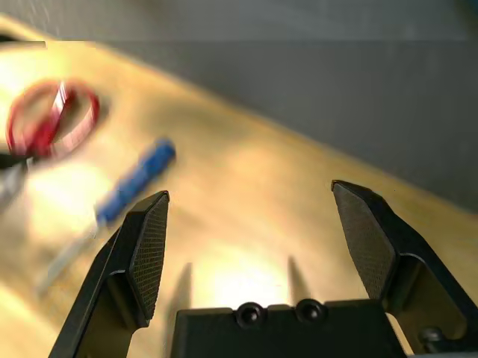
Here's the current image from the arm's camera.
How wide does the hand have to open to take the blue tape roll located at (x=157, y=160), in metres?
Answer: 0.020 metres
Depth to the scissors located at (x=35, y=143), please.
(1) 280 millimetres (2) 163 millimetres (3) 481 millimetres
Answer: 1
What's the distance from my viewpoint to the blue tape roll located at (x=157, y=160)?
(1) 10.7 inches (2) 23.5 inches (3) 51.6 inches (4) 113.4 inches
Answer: 1
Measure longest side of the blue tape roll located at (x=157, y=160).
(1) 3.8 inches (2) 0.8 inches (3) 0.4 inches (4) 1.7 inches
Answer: 1
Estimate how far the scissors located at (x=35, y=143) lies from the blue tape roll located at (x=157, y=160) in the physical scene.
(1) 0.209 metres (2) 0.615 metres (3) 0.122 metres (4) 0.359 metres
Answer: 3
